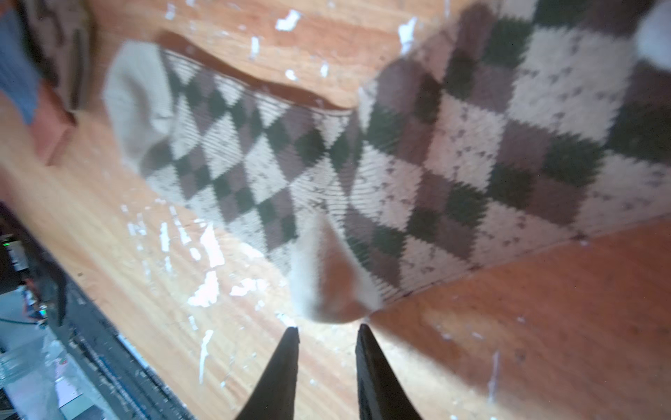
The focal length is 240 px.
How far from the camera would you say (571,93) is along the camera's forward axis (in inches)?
2.59

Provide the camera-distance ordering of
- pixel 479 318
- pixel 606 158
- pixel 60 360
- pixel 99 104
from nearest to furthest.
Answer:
pixel 606 158, pixel 479 318, pixel 99 104, pixel 60 360

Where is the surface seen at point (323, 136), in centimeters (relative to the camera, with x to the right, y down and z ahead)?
(-0.2, -2.8, 10.5)

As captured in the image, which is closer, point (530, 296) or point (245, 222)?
point (530, 296)

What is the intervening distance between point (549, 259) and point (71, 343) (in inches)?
18.40

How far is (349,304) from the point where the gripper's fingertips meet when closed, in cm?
1.6

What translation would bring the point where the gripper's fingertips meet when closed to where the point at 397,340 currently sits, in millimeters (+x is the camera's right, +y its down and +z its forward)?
(30, 5, 10)

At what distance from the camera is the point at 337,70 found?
0.322 ft

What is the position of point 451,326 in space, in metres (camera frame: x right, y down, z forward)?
(0.049, 0.045, 0.094)

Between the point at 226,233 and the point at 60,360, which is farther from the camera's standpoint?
the point at 60,360

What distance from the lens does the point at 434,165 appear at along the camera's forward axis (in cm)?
8.3

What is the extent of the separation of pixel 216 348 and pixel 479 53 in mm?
208

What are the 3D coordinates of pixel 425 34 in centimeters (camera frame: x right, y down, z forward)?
(3.4, -5.6, 8.3)

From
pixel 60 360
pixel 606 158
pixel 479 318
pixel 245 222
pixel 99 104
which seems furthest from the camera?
pixel 60 360

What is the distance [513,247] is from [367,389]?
66mm

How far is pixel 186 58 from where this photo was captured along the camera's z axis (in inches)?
5.19

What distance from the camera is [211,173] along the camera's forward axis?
136 millimetres

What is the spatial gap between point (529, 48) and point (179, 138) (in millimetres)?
166

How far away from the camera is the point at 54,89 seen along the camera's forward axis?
0.630ft

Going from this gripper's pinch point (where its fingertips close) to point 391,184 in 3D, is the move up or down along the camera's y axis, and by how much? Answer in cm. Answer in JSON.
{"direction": "up", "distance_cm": 5.8}

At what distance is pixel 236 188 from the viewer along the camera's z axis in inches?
5.10

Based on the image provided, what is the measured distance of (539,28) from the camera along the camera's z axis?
0.066 m

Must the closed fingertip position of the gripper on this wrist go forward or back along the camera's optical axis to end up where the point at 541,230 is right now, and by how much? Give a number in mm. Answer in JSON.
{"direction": "back", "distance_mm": 20}

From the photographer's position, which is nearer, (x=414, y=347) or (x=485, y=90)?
(x=485, y=90)

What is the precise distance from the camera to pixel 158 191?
0.162 metres

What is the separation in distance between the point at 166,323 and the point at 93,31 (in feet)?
0.690

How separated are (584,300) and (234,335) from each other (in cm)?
17.2
